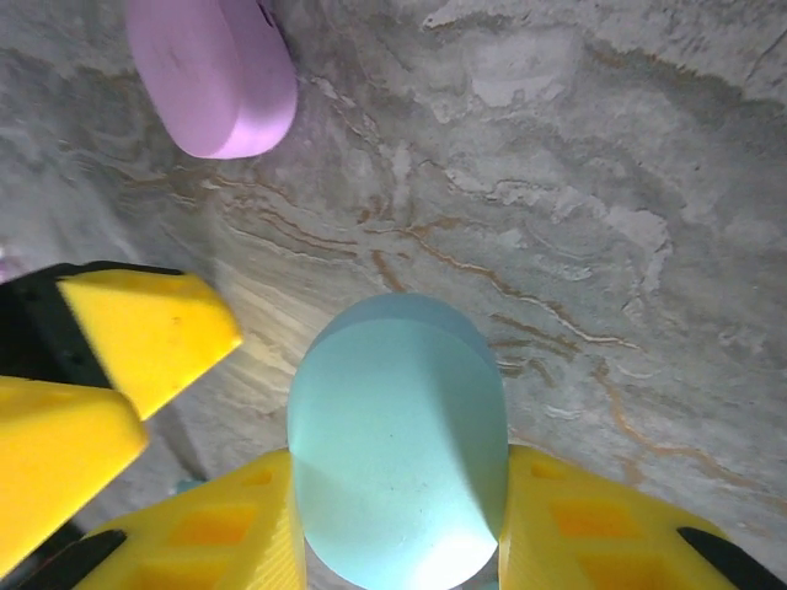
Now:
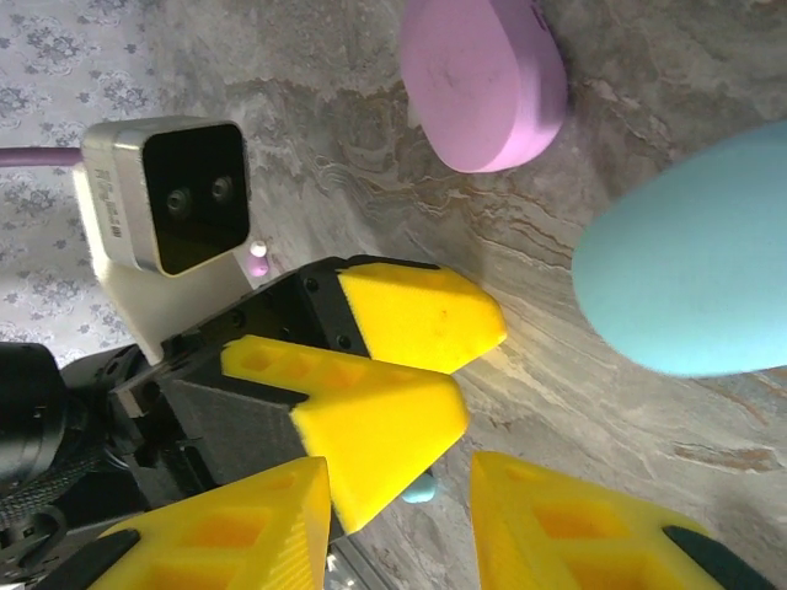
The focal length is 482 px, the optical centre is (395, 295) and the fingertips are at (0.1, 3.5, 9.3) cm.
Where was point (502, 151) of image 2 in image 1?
[232, 137]
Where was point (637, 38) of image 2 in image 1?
[348, 44]
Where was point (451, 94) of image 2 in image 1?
[180, 76]
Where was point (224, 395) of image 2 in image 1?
out of view
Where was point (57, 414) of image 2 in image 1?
out of view
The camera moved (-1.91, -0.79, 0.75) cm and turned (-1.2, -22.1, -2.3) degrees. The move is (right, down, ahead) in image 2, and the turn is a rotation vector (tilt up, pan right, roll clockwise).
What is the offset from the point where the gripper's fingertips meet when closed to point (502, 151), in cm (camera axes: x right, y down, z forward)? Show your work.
Same point in image 1: (232, 137)
Lens distortion: small
With the camera's turn undone = (232, 137) rotated by (1.2, 22.1, 2.3) degrees = (430, 131)
Disparity in x = 430 - 502 = -72 px
Pixels from centre = 430 - 395 = 35 px
Depth = (focal length * move right - pixels from centre * move ahead) / disparity = (482 * (-1.91) - 35 * 0.75) / (-72) = (-920.62 - 26.25) / (-72) = -946.87 / (-72) = 13.2 cm
Right of the camera = (x - centre x) * depth / focal length = (502 - 395) * 13.2 / 482 = 2.9 cm
Down from the camera = (y - centre y) * depth / focal length = (151 - 295) * 13.2 / 482 = -3.9 cm
Offset = (right, down, depth) - fingertips = (2.9, -3.9, 13.2) - (0.1, 3.5, 9.3) = (2.8, -7.4, 3.9) cm
Would closing now pinch that exact spot? no
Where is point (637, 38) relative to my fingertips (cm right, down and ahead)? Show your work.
Same point in image 1: (348, 44)
Lens distortion: small
With the camera's turn undone = (348, 44) rotated by (1.2, 22.1, 2.3) degrees = (550, 22)
Disparity in x = 550 - 637 = -87 px
Pixels from centre = 550 - 395 = 155 px
Depth = (focal length * move right - pixels from centre * move ahead) / disparity = (482 * (-1.91) - 155 * 0.75) / (-87) = (-920.62 - 116.25) / (-87) = -1036.87 / (-87) = 11.9 cm
Right of the camera = (x - centre x) * depth / focal length = (637 - 395) * 11.9 / 482 = 6.0 cm
Down from the camera = (y - centre y) * depth / focal length = (38 - 295) * 11.9 / 482 = -6.3 cm
Offset = (right, down, depth) - fingertips = (6.0, -6.3, 11.9) - (0.1, 3.5, 9.3) = (5.9, -9.8, 2.6) cm
Would closing now pinch that exact spot? no
